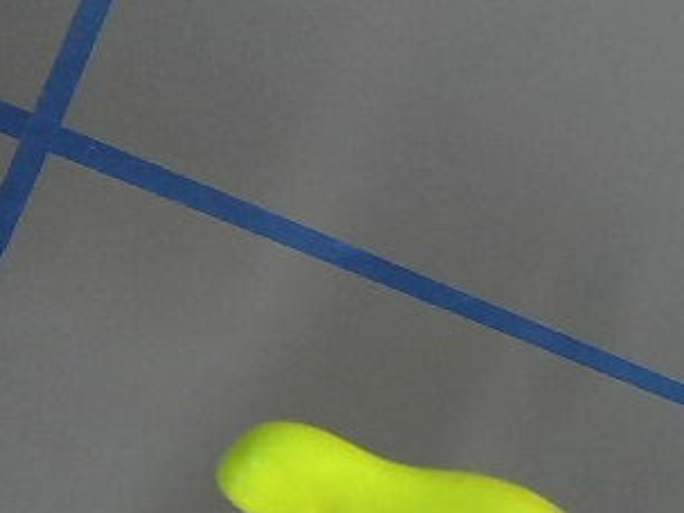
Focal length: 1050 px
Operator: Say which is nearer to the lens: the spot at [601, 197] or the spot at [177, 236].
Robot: The spot at [177, 236].
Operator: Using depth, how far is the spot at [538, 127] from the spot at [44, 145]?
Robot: 0.210 m.
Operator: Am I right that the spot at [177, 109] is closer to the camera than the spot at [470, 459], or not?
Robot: Yes.
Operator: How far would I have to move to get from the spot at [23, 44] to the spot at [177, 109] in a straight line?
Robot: 0.057 m.
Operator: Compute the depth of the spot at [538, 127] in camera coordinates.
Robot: 0.455 m.
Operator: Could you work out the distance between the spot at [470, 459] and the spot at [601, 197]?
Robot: 0.134 m.
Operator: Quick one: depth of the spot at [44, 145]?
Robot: 0.367 m.
